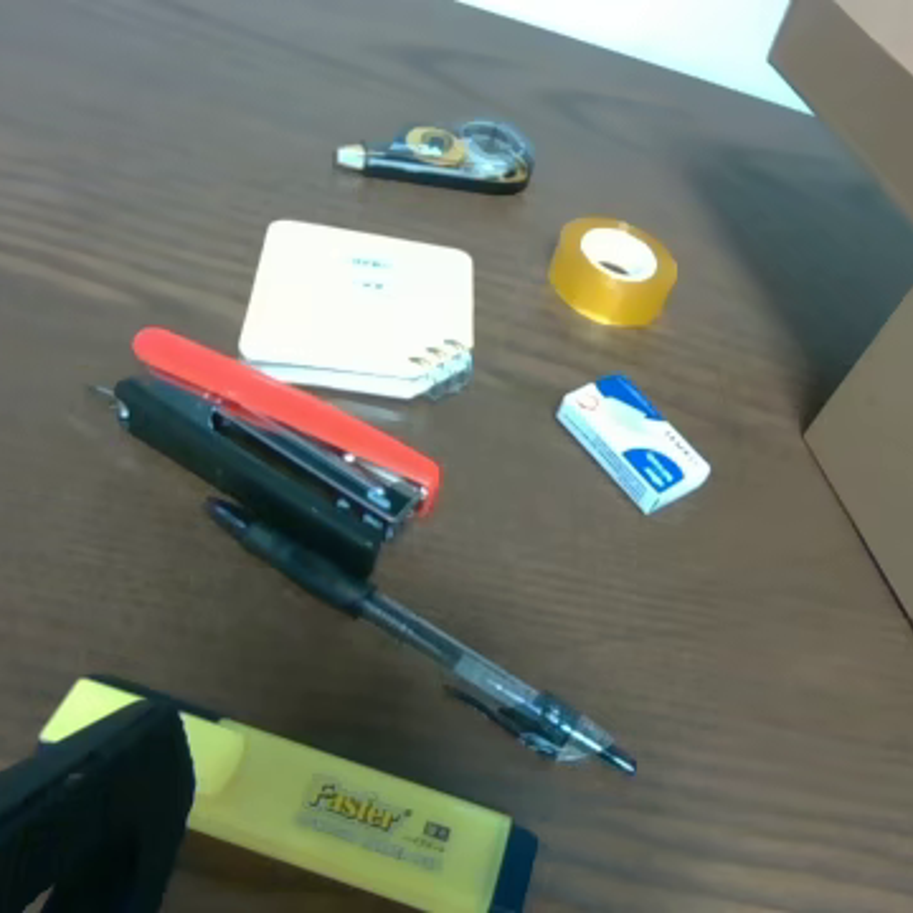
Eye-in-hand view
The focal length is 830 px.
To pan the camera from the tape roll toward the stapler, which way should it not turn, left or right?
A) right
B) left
A) right
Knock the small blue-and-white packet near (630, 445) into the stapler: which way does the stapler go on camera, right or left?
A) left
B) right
A) left
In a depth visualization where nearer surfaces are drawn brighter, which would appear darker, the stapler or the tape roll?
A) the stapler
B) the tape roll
B) the tape roll
